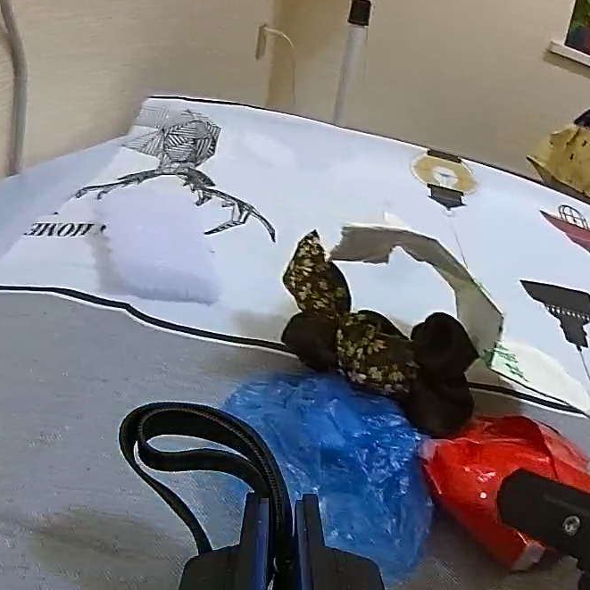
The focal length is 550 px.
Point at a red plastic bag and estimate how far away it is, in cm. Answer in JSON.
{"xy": [469, 469], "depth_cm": 18.7}
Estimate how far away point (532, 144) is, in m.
1.40
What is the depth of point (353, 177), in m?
0.44
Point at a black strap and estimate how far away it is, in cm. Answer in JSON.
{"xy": [245, 461], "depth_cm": 12.1}
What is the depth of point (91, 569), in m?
0.16
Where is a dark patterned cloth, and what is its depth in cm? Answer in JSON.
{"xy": [329, 336], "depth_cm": 22.4}
